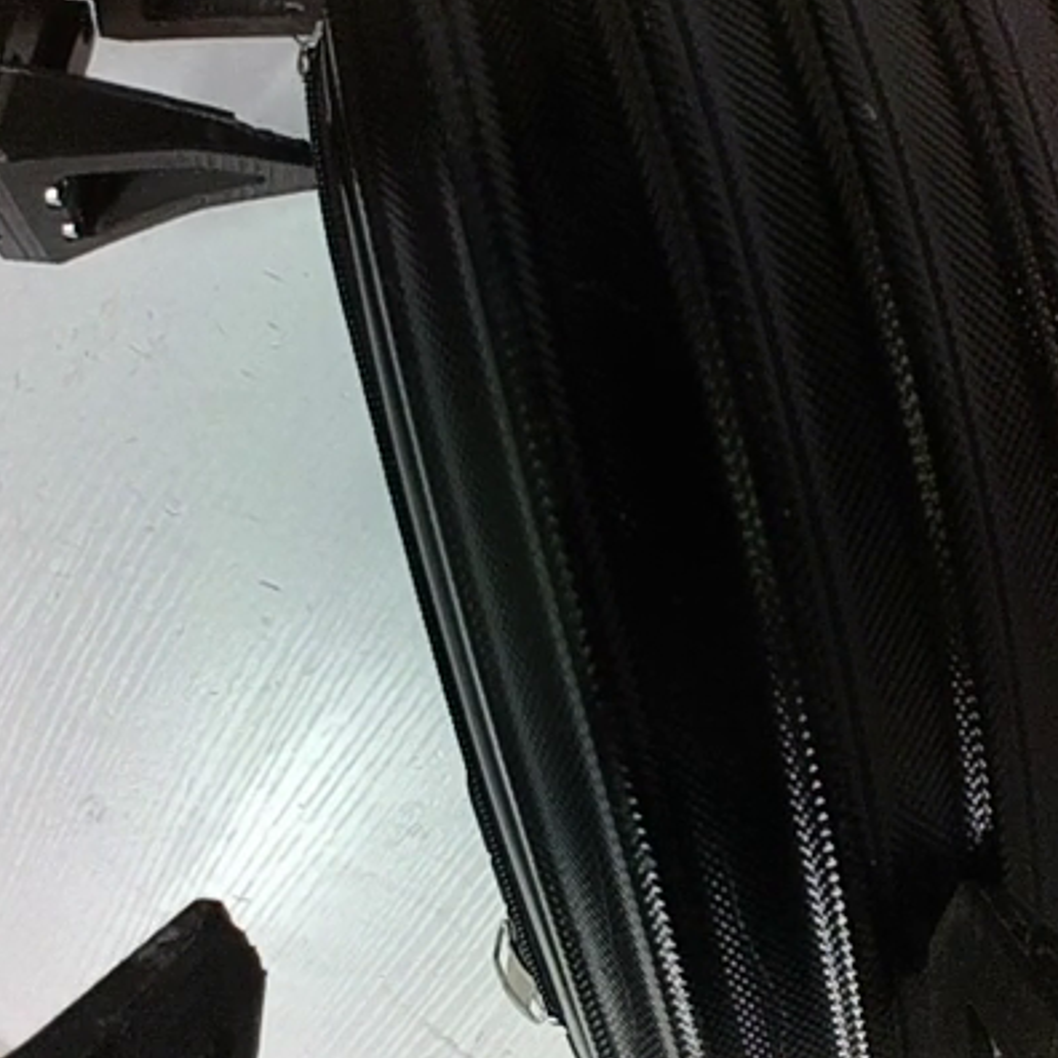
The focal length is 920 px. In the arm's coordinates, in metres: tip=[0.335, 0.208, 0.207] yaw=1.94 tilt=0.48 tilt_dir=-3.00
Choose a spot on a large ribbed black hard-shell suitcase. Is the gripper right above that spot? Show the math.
Large ribbed black hard-shell suitcase: at (907, 271)
Spot straight below the gripper: (598, 953)
Offset right in the image ≈ 0.031 m
Offset up in the image ≈ 0.074 m
Image right, in the arm's axes = (cos(yaw), sin(yaw)) = (cos(1.94), sin(1.94)) = (-0.361, 0.933)
Image up, in the arm's axes = (-sin(yaw), cos(yaw)) = (-0.933, -0.361)
Move = offset right × image right + offset up × image up = 0.031 × (-0.361, 0.933) + 0.074 × (-0.933, -0.361) = (-0.080, 0.002) m
Target = tip + move = (0.335, 0.208) + (-0.080, 0.002) = (0.255, 0.210) m
Distance to move = √((-0.080)² + 0.002²) = 0.080 m
Lined up (within 0.02 m)? 0.080 ≥ 0.02, so no
